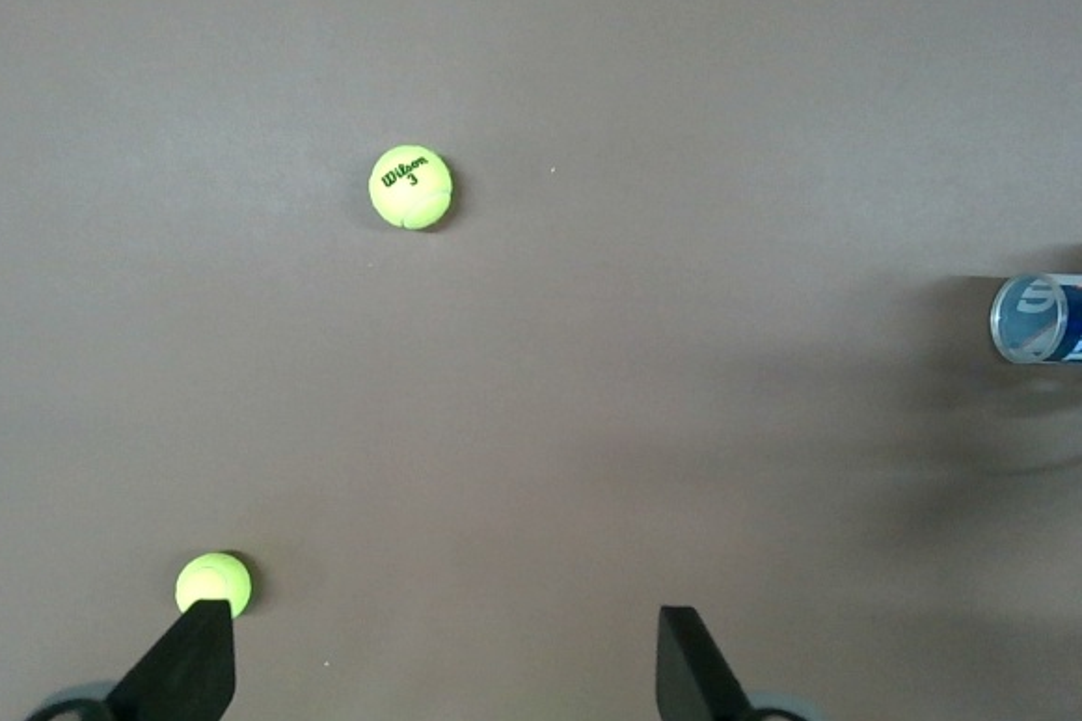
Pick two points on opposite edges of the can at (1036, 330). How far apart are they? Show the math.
Actual span ≈ 7.4 cm
Endpoints: (1036, 274), (1036, 362)
Span in the image = 362 - 274 = 88 px
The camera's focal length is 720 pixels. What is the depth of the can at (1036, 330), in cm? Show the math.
Distance from the camera = focal length * actual span / span in the image = 720 * 7.4 / 88 = 60.5 cm
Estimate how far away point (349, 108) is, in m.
0.635
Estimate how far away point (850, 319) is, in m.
0.647
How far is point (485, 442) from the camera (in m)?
0.682
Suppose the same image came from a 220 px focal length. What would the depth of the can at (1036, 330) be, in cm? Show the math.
Distance from the camera = focal length * actual span / span in the image = 220 * 7.4 / 88 = 18.5 cm
